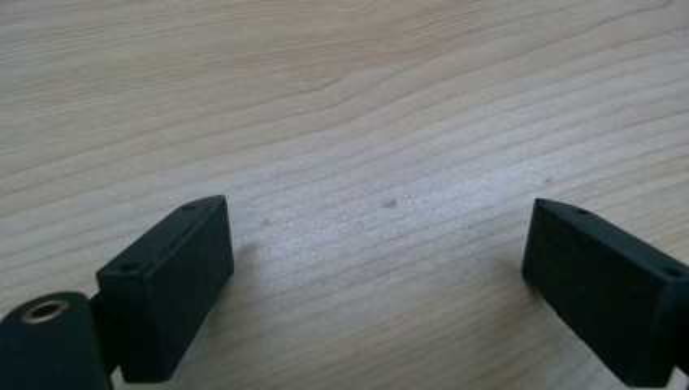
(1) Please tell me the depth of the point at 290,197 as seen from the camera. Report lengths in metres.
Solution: 0.12 m.
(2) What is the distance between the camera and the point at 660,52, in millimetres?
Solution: 150 mm.
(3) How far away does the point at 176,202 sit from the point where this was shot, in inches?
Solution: 4 in.
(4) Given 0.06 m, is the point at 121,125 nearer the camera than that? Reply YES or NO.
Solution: NO.
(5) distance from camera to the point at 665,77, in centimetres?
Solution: 15 cm.
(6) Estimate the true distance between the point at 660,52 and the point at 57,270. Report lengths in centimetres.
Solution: 24 cm.
